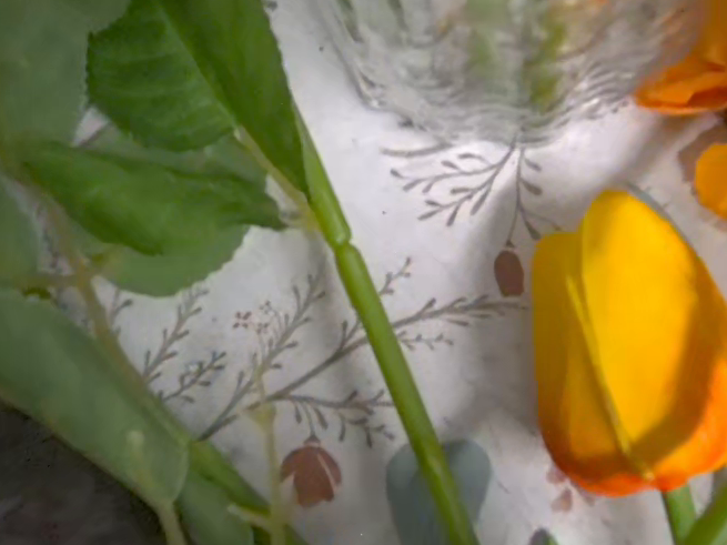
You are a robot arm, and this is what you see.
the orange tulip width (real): 3.2 cm
